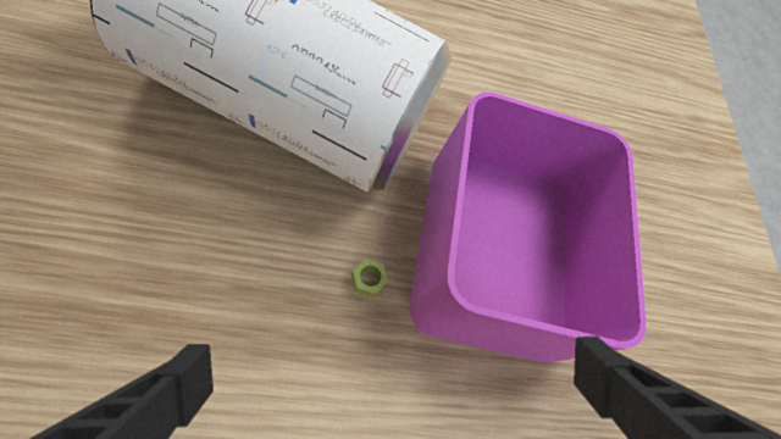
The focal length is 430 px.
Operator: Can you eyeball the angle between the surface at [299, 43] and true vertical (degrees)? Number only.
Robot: 61
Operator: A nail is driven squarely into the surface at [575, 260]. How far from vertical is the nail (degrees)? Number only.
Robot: 90
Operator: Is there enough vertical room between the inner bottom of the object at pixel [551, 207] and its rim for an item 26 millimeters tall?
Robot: yep
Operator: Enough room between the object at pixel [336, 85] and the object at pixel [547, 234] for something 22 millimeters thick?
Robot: nope
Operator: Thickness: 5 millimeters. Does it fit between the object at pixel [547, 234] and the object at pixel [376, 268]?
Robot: yep
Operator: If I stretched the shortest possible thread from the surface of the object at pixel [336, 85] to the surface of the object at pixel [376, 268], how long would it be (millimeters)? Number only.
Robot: 27
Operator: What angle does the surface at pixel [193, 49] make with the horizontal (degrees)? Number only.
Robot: 61
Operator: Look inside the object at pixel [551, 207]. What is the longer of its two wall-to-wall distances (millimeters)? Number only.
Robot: 86
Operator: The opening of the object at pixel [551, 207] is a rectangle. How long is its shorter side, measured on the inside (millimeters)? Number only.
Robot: 67
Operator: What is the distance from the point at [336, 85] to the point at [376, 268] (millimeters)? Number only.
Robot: 73
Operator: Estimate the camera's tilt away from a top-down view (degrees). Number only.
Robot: 27
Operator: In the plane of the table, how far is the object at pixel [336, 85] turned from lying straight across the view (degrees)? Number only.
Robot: 25
